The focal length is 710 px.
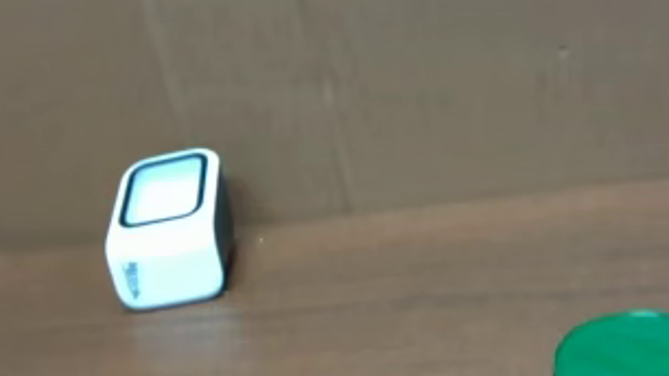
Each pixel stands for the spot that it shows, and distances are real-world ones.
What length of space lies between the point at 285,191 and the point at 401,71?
0.155 metres

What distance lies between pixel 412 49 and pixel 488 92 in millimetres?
70

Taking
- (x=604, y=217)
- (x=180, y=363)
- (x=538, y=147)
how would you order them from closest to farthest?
(x=180, y=363)
(x=604, y=217)
(x=538, y=147)

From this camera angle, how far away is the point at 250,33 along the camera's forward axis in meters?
0.607

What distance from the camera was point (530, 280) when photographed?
1.547 feet

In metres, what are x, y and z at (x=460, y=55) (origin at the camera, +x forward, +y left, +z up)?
(0.573, -0.098, 0.103)

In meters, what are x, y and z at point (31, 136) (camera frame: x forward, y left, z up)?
(0.702, 0.303, 0.051)

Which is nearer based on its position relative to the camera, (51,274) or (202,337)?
(202,337)

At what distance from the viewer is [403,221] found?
600 millimetres

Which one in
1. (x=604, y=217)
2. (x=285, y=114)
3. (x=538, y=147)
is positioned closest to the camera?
(x=604, y=217)

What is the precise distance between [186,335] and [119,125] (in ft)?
0.842

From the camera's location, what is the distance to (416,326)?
45.0cm

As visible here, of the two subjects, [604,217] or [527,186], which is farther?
[527,186]

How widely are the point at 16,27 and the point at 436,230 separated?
0.427 metres

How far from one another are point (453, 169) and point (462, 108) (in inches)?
2.11

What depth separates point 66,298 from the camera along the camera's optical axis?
0.608 meters

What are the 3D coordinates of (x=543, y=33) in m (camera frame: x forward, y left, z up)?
(0.553, -0.157, 0.116)

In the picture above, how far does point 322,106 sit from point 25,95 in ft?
0.980

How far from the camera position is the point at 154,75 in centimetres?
64.3

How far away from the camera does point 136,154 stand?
679mm

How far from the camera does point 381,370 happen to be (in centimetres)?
41.6

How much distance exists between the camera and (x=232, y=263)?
0.599m
